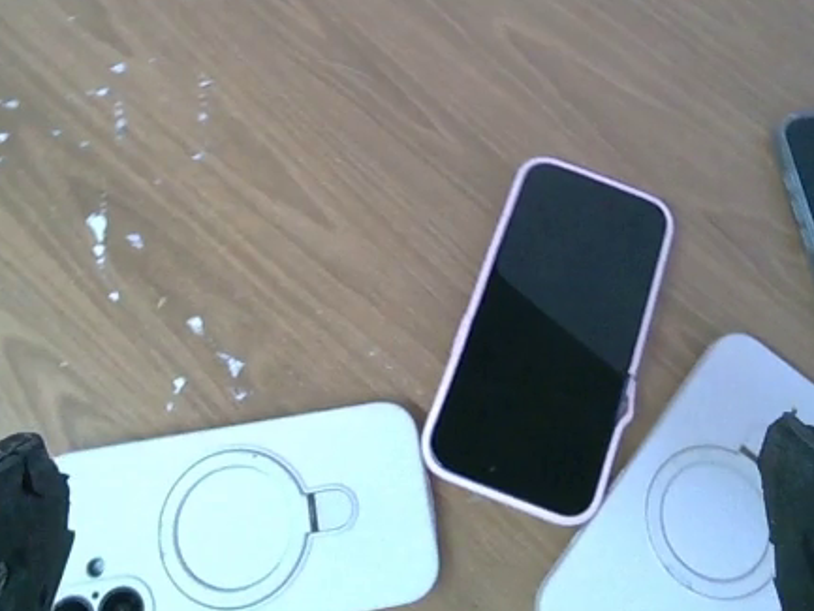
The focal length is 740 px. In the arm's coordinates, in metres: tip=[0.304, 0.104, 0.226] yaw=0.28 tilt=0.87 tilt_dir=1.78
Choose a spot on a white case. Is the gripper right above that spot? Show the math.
White case: at (673, 563)
Where the gripper would land: (375, 516)
Gap right in the image ≈ 0.116 m
Gap up in the image ≈ -0.018 m
Image right, in the arm's axes = (cos(yaw), sin(yaw)) = (cos(0.28), sin(0.28)) = (0.961, 0.276)
Image up, in the arm's axes = (-sin(yaw), cos(yaw)) = (-0.276, 0.961)
Move = gap right × image right + gap up × image up = 0.116 × (0.961, 0.276) + (-0.018) × (-0.276, 0.961) = (0.116, 0.015) m
Target = tip + move = (0.304, 0.104) + (0.116, 0.015) = (0.420, 0.119) m
Length of the move = √(0.116² + 0.015²) = 0.117 m
Lined up (within 0.02 m)? 0.117 ≥ 0.02, so no
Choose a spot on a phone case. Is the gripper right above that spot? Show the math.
Phone case: at (435, 465)
Where the gripper would land: (375, 516)
Gap right in the image ≈ 0.024 m
Gap up in the image ≈ 0.019 m
Image right, in the arm's axes = (cos(yaw), sin(yaw)) = (cos(0.28), sin(0.28)) = (0.961, 0.276)
Image up, in the arm's axes = (-sin(yaw), cos(yaw)) = (-0.276, 0.961)
Move = gap right × image right + gap up × image up = 0.024 × (0.961, 0.276) + 0.019 × (-0.276, 0.961) = (0.018, 0.025) m
Target = tip + move = (0.304, 0.104) + (0.018, 0.025) = (0.322, 0.129) m
Length of the move = √(0.018² + 0.025²) = 0.031 m
Lined up (within 0.02 m)? 0.031 ≥ 0.02, so no
